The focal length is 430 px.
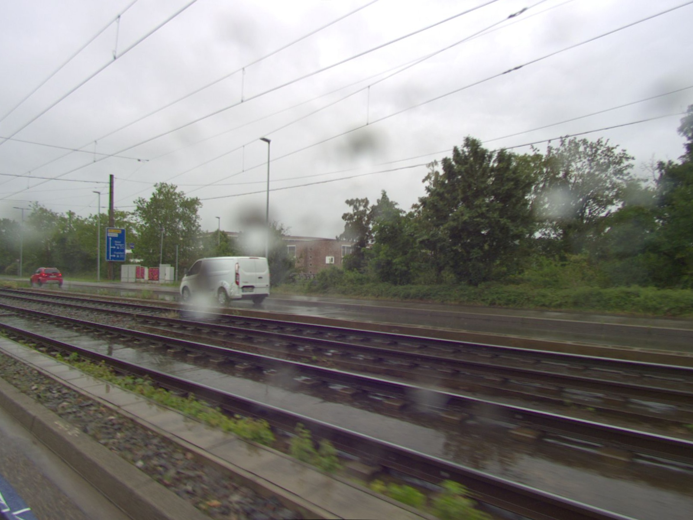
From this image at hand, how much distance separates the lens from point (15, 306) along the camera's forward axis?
17.4 metres

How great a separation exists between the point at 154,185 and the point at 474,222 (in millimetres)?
58656

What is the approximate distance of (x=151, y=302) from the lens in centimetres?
1761

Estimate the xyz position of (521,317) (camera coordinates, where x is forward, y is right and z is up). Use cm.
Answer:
(1297, 514, -166)

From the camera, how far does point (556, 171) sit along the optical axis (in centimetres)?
3795

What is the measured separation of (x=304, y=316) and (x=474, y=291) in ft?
24.9

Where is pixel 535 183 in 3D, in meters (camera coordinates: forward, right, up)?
(17.46, 7.48, 2.95)

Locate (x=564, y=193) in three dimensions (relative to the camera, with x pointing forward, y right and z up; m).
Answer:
(37.31, 18.34, 5.44)

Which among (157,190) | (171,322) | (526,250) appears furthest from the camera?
(157,190)

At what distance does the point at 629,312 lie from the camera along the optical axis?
13266 mm

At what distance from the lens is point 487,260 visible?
17.5m

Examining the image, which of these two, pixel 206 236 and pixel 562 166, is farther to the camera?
pixel 206 236

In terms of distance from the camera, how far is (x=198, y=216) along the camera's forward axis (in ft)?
214

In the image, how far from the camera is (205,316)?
13.0 meters

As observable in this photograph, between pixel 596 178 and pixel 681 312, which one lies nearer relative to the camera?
pixel 681 312

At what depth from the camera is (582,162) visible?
4035 centimetres

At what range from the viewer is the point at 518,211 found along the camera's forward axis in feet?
59.9

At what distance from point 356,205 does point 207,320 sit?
35888 millimetres

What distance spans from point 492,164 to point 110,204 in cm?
4166

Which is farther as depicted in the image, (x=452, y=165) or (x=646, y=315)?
(x=452, y=165)

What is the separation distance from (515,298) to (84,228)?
68.8m

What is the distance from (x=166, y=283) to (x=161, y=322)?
26181 millimetres

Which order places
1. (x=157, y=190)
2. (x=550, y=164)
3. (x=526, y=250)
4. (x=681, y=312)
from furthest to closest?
(x=157, y=190), (x=550, y=164), (x=526, y=250), (x=681, y=312)
